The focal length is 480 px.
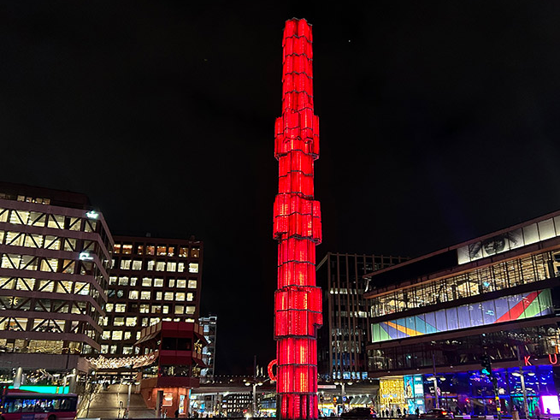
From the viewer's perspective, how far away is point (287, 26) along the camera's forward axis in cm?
6105

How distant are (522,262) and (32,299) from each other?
75831 millimetres

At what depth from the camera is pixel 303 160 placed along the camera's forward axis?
54.1 metres

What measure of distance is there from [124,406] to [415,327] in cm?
4629

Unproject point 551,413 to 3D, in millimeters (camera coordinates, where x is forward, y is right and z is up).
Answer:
(55594, 32407, -24230)

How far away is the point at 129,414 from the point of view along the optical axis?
66.4 m

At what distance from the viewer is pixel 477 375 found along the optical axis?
67.4 m

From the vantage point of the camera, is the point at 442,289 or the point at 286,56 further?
the point at 442,289

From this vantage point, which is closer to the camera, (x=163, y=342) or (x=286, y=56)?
(x=286, y=56)

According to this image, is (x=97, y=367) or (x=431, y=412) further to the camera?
(x=97, y=367)

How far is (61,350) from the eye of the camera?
79.2 metres

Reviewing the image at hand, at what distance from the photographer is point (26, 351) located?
76625 millimetres

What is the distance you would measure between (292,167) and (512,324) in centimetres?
3628

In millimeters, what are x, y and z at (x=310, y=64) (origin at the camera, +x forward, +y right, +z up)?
(59978, 3838, 17929)

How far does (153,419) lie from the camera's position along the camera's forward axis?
59.3 m

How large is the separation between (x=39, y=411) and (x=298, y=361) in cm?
2680

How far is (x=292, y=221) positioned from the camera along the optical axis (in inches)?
2010

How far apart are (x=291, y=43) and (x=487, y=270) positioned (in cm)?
4238

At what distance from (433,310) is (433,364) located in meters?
8.50

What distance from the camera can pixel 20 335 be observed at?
7667cm

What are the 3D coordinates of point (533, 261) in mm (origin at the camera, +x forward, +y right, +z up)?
(63439, 34008, -6878)
